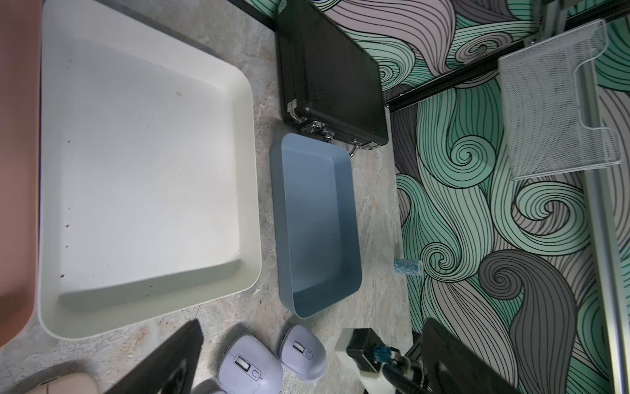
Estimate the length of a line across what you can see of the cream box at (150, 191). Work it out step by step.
True size ≈ 27.2 cm
Edges: (148, 319), (153, 29)
Apparent size = √((153 - 148)² + (319 - 29)²) = 290 px
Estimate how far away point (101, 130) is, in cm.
21.7
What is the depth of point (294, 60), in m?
0.361
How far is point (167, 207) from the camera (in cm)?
24.9
